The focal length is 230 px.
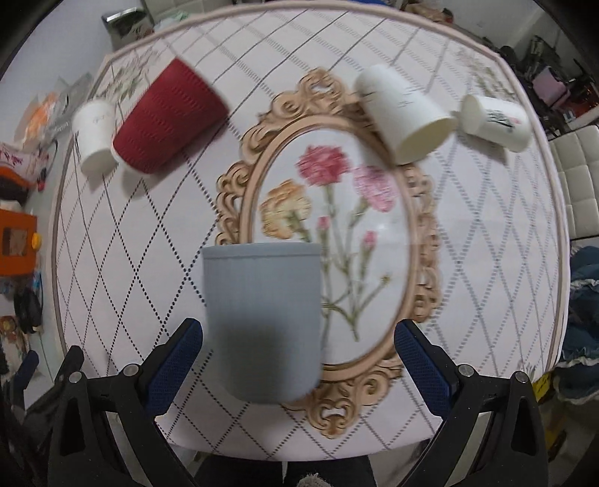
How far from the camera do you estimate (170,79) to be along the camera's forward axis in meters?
0.129

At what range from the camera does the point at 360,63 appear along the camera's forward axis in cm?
20.9

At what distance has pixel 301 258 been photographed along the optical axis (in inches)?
4.97

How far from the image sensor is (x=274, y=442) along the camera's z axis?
190 millimetres

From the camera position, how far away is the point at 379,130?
18.2cm

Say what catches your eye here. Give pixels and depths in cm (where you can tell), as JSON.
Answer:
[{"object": "small printed cup", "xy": [494, 120]}, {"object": "red ribbed cup", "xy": [169, 120], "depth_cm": 15.1}, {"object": "cream cup", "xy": [406, 116], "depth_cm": 14.5}, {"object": "grey mug", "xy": [264, 322], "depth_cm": 12.0}, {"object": "patterned table mat", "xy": [487, 262], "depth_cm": 19.7}, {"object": "white paper cup", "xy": [94, 137]}]

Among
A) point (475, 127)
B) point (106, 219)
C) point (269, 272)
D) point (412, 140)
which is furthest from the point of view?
point (106, 219)

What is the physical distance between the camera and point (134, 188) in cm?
20.7

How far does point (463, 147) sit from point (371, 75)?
5.69 inches

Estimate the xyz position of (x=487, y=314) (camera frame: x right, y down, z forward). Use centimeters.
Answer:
(22.0, 7.0, 19.4)

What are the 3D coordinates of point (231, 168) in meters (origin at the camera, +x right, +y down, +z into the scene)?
(-0.064, -0.082, 0.205)

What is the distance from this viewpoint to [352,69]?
0.209 metres

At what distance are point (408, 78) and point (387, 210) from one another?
197 mm

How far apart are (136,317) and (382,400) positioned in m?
0.277

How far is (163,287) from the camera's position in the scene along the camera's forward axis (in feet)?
0.660

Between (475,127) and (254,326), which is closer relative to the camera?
(254,326)

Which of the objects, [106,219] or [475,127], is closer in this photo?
[475,127]

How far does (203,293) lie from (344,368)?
14.9cm
